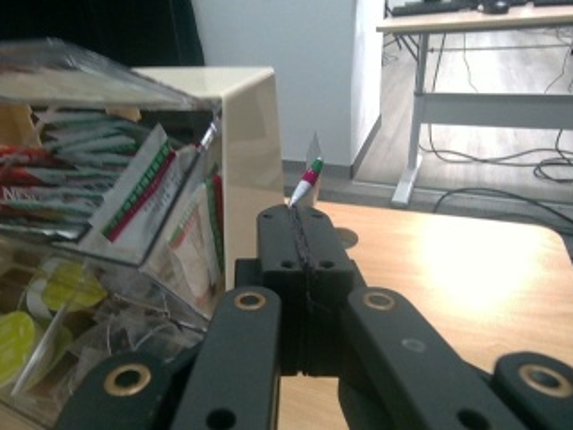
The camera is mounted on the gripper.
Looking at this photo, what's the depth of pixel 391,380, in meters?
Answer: 0.055m.
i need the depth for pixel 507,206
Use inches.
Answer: Maybe 67.2in.
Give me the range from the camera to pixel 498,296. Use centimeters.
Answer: 40.8cm from the camera.
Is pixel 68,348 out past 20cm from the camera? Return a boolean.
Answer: true
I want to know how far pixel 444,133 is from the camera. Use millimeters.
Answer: Its depth is about 2373mm.
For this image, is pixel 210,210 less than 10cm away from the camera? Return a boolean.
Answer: false
